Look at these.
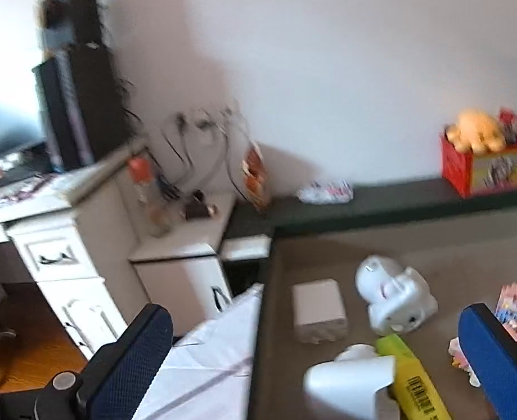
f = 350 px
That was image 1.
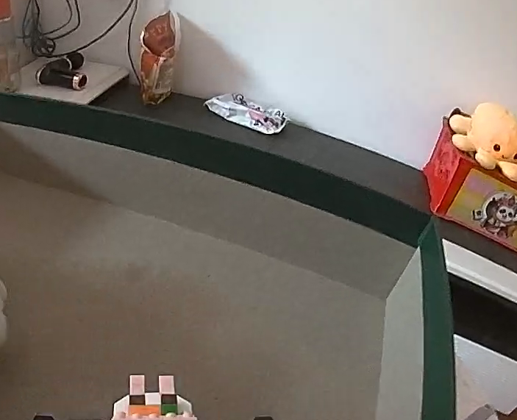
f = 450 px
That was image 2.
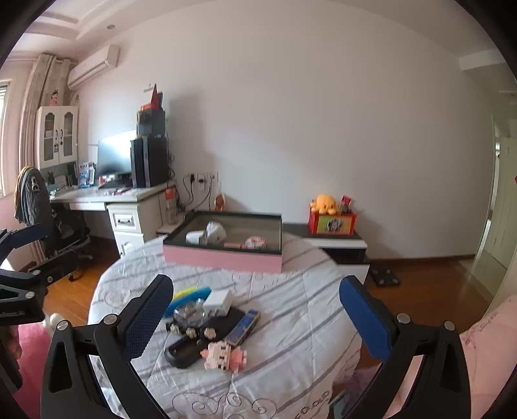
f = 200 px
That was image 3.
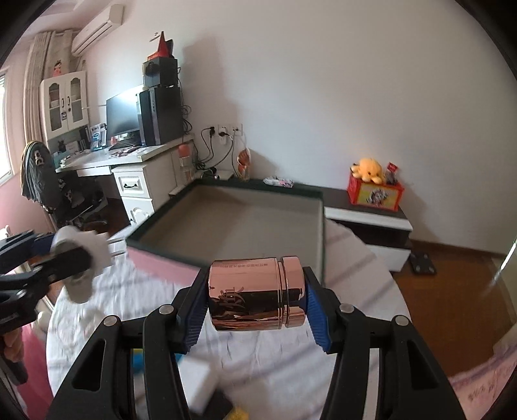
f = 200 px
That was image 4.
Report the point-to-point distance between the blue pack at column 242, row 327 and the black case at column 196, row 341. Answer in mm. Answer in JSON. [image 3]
{"answer_mm": 72}

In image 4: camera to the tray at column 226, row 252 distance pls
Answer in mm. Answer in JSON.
{"answer_mm": 310}

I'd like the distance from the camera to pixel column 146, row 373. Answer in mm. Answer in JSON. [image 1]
{"answer_mm": 91}

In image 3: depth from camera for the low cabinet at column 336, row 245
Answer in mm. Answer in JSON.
{"answer_mm": 1229}

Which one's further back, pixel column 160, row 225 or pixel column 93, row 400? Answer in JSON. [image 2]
{"answer": "pixel column 160, row 225"}

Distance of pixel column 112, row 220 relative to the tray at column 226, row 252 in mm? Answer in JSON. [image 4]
{"answer_mm": 1945}

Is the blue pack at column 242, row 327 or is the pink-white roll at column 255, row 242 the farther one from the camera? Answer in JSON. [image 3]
{"answer": "pink-white roll"}

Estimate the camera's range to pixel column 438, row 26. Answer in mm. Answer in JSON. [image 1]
{"answer_mm": 973}

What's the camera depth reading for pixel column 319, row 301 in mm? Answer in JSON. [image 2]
{"answer_mm": 211}

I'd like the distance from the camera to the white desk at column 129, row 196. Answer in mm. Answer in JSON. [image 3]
{"answer_mm": 1062}

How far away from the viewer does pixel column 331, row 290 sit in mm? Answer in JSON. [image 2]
{"answer_mm": 219}

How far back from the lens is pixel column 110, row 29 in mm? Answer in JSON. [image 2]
{"answer_mm": 1076}

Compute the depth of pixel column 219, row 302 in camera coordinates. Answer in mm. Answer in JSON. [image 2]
{"answer_mm": 196}

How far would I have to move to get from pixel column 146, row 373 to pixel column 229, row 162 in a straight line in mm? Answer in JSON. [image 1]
{"answer_mm": 1200}

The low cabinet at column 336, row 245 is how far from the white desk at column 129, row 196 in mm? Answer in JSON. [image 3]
{"answer_mm": 1364}

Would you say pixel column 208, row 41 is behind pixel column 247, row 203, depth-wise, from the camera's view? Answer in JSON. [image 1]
{"answer": false}

